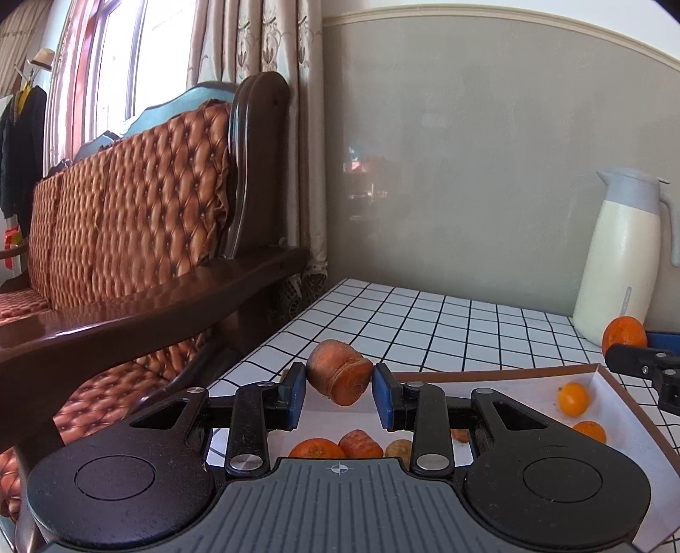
Looking through the camera, the point at <349, 169> is about 23.3 inches away.
As the crow flies, the point at <451, 519> to the point at <454, 334> is 15.9 inches.
Measured from the camera, the point at <454, 334> is 16.6 inches away.
Between the point at <451, 519> and the point at <414, 349>, the one that comes first in depth is the point at <451, 519>.
By my estimate, the point at <335, 169> is 23.8 inches from the camera.
